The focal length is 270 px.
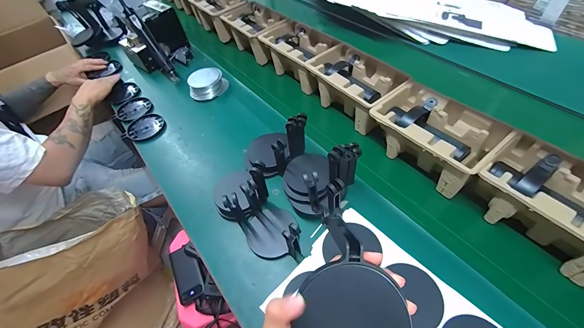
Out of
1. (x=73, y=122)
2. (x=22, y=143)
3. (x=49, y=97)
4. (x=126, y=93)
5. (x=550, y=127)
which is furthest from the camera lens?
(x=550, y=127)

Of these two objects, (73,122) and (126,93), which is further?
(126,93)

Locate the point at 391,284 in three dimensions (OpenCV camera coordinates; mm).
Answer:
(84, 102, 228)

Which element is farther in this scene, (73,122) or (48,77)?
(48,77)

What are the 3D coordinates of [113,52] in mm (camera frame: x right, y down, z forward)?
(-664, -415, 1001)

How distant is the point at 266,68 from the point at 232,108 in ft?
0.74

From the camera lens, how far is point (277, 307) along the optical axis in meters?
0.21

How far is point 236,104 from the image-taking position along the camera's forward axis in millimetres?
782

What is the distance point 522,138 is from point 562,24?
1407mm

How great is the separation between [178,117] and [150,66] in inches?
11.21

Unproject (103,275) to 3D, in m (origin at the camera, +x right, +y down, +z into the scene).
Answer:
(-0.491, 0.290, 0.701)

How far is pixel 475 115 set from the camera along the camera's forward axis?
52.5 cm

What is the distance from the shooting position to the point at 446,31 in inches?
33.60

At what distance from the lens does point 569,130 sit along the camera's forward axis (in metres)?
1.22

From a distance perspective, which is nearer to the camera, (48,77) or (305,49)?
(305,49)

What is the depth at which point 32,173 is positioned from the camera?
2.006 ft

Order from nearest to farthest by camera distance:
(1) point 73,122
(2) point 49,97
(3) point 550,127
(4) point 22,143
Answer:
(4) point 22,143, (1) point 73,122, (2) point 49,97, (3) point 550,127

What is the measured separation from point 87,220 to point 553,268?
1090 millimetres

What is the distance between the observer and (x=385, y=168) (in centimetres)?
66.2

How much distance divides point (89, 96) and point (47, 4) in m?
0.91

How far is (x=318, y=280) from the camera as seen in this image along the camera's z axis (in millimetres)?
230

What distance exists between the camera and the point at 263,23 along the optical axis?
89.2 cm

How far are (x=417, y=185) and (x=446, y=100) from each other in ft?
0.62
